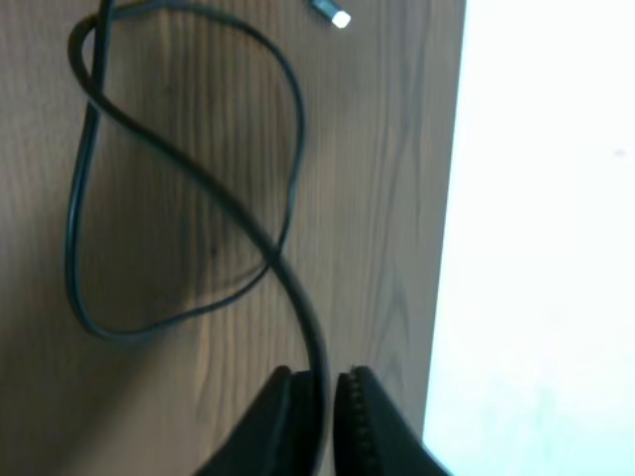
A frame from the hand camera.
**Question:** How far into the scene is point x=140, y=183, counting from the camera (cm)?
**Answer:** Point x=140, y=183 sits about 23.9 cm away.

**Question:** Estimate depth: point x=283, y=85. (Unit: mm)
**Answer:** Estimated at 298 mm.

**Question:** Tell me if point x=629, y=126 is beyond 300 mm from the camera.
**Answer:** Yes.

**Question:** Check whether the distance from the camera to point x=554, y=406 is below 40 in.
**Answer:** Yes.

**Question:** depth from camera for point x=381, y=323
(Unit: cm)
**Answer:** Close to 47.0 cm.

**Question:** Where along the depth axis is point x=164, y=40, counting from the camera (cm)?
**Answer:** Approximately 23.2 cm.

